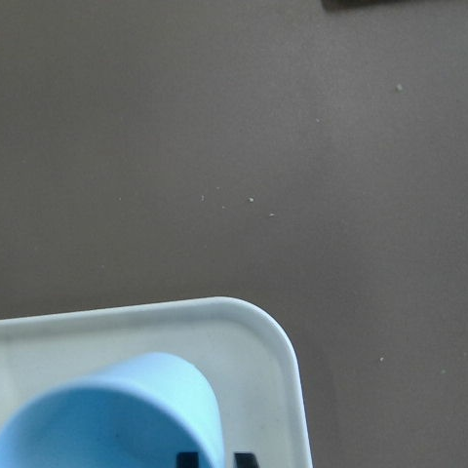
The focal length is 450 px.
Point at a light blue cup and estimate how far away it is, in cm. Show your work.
Position in the image: (146, 409)
Opposite edges: (19, 410), (217, 410)
Size in the image = 217 - 19 = 198 px
Real size ~ 9.4 cm
Depth = focal length * real size / size in the image = 450 * 9.4 / 198 = 21.4 cm
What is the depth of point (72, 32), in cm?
26.3
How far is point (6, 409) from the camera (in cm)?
22.9
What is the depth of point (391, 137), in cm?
22.9
